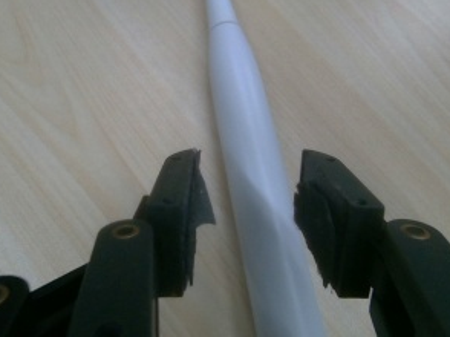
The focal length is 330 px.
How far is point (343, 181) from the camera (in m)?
0.081
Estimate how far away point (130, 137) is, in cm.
16.0
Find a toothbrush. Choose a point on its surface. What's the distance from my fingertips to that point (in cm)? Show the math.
Where the fingertips would meet: pixel (244, 172), depth ≈ 11.2 cm
Toothbrush: pixel (286, 316), depth ≈ 12.4 cm
Ahead = object depth − fingertip depth = 12.4 − 11.2 = 1.2 cm
Right of the fingertips ≈ 1.7 cm
Down from the fingertips ≈ 5.5 cm
Distance = √(ahead² + right² + down²) = √(1.2² + 1.7² + 5.5²) = 5.9 cm
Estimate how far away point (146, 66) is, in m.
0.172
